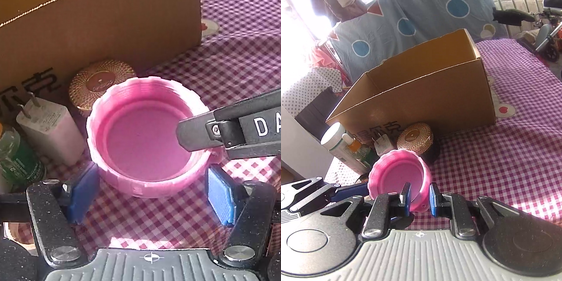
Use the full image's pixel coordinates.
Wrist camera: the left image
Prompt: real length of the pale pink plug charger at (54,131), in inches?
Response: 2.5

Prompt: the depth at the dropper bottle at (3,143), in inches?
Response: 7.2

